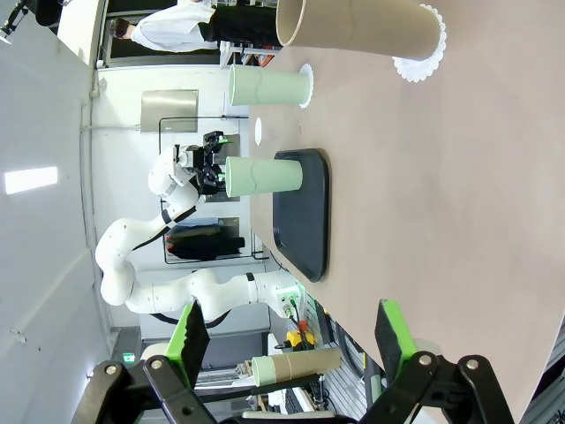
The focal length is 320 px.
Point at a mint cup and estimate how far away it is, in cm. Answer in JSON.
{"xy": [250, 176], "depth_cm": 64.0}
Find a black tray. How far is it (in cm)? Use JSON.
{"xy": [301, 211], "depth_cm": 70.1}
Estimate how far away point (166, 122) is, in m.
4.07
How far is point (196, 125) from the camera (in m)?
4.19
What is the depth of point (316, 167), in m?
0.60
